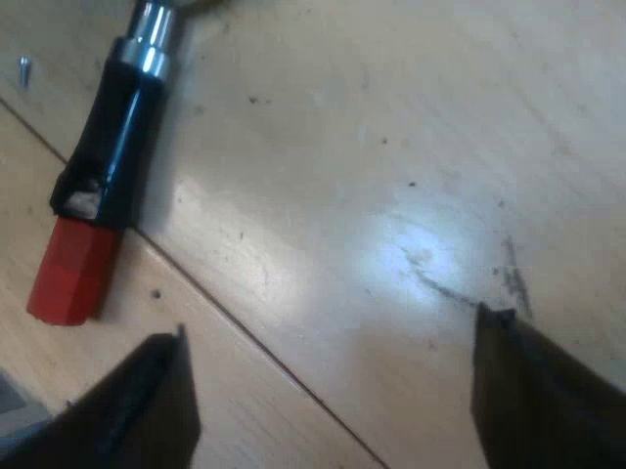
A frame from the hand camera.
> depth of pixel (513, 202)
Give it in centimetres.
roughly 23.7 cm
> Estimate the distance between the camera and the bench at (391, 147). Give it in centimetres.
roughly 25.0 cm
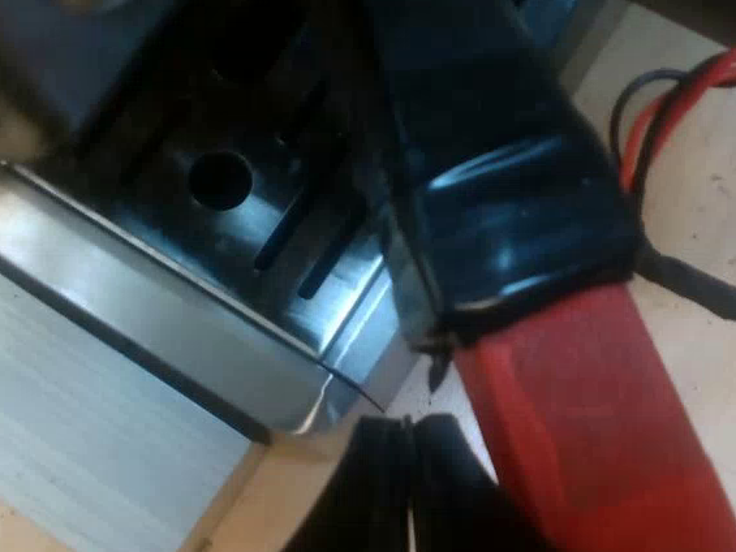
> depth of pixel (692, 344)
Give it in centimetres.
roughly 28.3 cm
> Estimate the distance between the camera and pixel (304, 490). Give it in centimetres.
roughly 26.7 cm
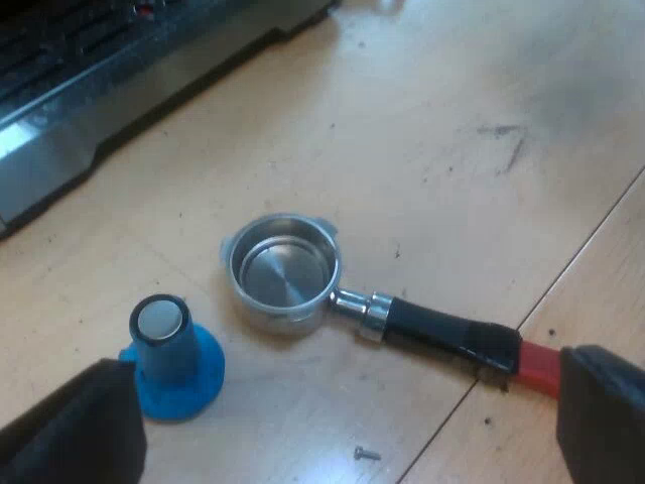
> depth of the table at (454, 121)
Give it in centimetres.
roughly 43.0 cm
> Estimate the distance between the camera and the espresso machine at (81, 111). Give it in centimetres.
roughly 32.7 cm
